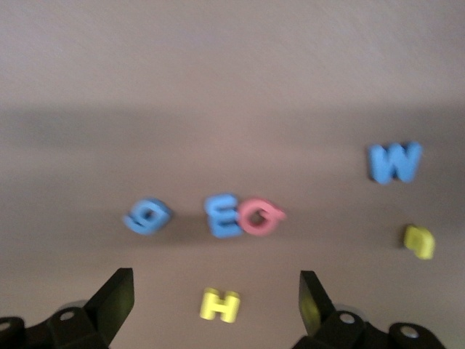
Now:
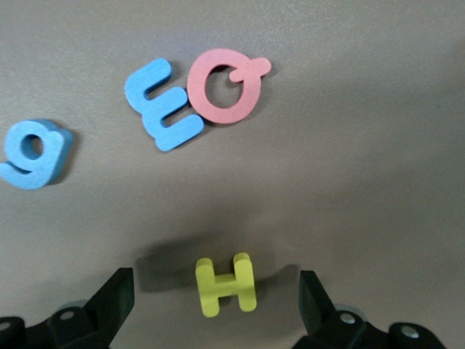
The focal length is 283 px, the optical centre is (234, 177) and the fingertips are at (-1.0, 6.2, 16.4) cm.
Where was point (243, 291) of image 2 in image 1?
[230, 312]
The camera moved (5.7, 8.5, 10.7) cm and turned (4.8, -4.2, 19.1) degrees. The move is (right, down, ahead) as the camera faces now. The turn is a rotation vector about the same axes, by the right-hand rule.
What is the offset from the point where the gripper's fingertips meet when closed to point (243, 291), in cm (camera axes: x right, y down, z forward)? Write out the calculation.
Match in image 1: (230, 312)
Lens distortion: small
Corrected for the turn = (230, 312) rotated by (-4.8, 4.2, -19.1) degrees = (302, 333)
Shift in x = 302 - 243 = 59 px
Pixels from centre = 302 - 234 = 68 px
Depth = (focal length · move right - pixels from centre · move ahead) / shift = (283 · 5.7 - 68 · 10.7) / 59 = (1613.1 - 727.6) / 59 = 885.5 / 59 = 15.0 cm
Right of the camera = (x - centre x) · depth / focal length = (243 - 234) · 15.0 / 283 = 0.5 cm
Down from the camera = (y - centre y) · depth / focal length = (291 - 177) · 15.0 / 283 = 6.0 cm
Offset = (right, down, depth) - fingertips = (0.5, 6.0, 15.0) - (-1.0, 6.2, 16.4) = (1.5, -0.2, -1.4) cm
If I closed now, would that point be between the fingertips? yes
